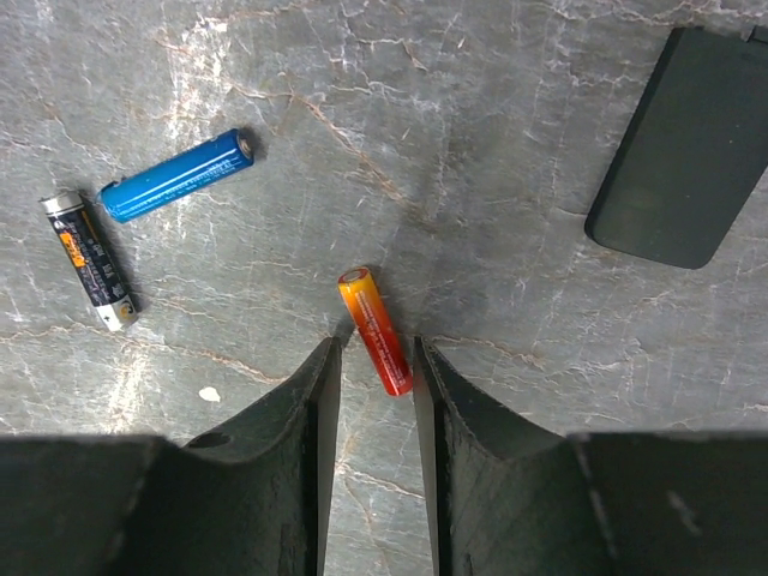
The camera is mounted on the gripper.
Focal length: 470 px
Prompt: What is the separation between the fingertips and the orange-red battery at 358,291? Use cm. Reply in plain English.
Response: The Euclidean distance from the gripper fingertips to the orange-red battery at 358,291 is 2.3 cm.

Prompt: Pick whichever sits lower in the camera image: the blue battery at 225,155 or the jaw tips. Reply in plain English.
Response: The jaw tips are lower in the camera image.

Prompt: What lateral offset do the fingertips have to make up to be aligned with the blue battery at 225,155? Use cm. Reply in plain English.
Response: The left-right offset of the blue battery at 225,155 with respect to the end effector is 3.8 cm left.

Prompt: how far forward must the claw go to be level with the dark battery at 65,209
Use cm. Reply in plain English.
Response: For the fingertips to be even with the dark battery at 65,209, the arm must advance 1.8 cm.

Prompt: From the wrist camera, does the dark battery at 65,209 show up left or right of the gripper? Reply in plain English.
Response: The dark battery at 65,209 is positioned to the gripper's left.

